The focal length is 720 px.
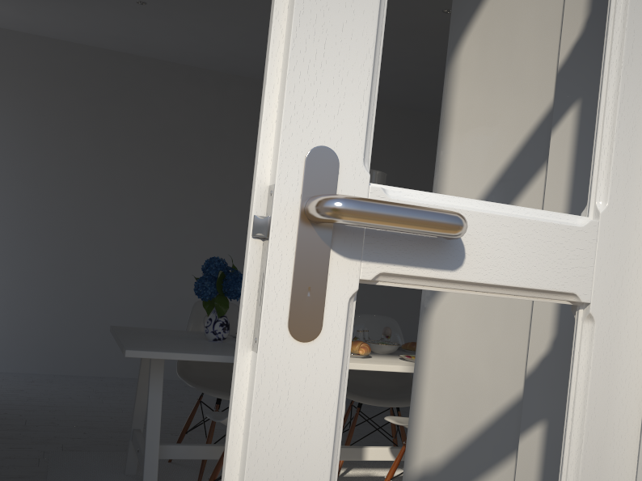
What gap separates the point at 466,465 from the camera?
5.01 feet

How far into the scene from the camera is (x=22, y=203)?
5.49 meters

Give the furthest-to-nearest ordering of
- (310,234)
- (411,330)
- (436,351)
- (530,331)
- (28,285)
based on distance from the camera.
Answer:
(411,330)
(28,285)
(436,351)
(530,331)
(310,234)

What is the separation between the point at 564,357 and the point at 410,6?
10.9ft

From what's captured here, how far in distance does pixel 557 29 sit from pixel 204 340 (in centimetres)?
203

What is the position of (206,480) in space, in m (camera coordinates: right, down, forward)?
(-0.52, 1.09, 3.21)

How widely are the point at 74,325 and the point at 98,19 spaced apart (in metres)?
2.29

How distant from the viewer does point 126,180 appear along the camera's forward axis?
575 centimetres

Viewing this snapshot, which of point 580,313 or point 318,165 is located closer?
point 318,165

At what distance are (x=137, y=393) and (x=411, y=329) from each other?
390 cm

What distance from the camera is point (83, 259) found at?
5637 millimetres

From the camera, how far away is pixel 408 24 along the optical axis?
14.6 ft

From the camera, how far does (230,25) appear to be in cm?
484

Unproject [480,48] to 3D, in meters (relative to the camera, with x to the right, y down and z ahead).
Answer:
(0.37, -0.45, 1.69)

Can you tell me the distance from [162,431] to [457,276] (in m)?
3.56

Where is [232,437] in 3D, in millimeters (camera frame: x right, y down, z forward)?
(-99, 219, 789)

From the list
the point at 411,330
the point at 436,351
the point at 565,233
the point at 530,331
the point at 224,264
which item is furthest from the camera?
the point at 411,330

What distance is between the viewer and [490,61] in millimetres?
1639

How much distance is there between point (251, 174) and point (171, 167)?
2.17ft

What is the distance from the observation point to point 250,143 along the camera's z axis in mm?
6101

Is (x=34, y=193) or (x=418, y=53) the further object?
(x=34, y=193)

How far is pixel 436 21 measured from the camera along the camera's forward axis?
4356mm

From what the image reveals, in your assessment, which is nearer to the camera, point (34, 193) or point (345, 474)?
point (345, 474)
